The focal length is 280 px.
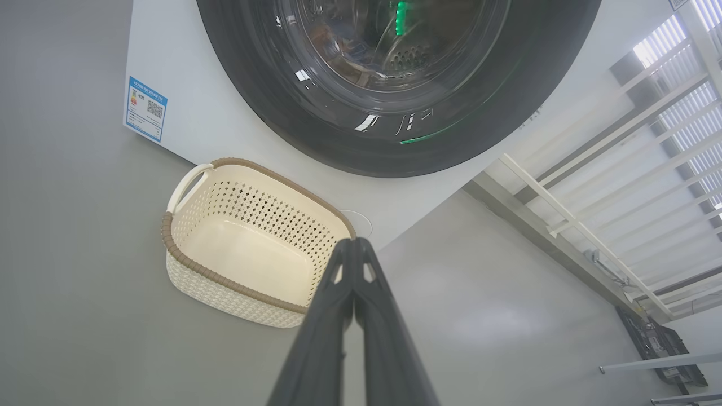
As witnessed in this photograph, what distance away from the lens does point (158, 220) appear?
464mm

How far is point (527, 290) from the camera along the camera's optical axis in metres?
1.159

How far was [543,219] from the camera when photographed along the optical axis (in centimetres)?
174.3

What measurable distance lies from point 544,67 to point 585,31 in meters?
0.053

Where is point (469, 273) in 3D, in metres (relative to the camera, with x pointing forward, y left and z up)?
(0.959, -0.378, -0.260)

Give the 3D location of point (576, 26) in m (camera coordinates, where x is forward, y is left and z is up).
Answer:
(0.293, -0.241, 0.195)

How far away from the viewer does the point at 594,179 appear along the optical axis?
1500 mm

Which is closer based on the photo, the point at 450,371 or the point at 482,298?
the point at 450,371

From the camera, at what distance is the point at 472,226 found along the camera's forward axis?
1.230 meters

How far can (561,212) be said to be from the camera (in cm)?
162.2

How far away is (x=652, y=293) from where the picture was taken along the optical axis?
197.4 centimetres

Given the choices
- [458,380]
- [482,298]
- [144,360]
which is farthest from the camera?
[482,298]

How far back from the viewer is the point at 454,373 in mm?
635

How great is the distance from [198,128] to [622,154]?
6.238 feet

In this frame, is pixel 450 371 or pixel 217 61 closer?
pixel 217 61

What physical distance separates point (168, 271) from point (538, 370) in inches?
41.37

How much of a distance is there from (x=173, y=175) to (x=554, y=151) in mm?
1675

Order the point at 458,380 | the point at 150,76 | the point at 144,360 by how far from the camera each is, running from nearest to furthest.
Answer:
the point at 144,360
the point at 150,76
the point at 458,380

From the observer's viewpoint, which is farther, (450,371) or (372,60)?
(450,371)

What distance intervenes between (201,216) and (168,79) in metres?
0.232

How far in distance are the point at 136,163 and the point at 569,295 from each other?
6.132 ft

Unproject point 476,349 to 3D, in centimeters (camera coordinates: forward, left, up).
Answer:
(73.2, -30.9, -40.6)

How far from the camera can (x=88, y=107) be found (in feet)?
1.659
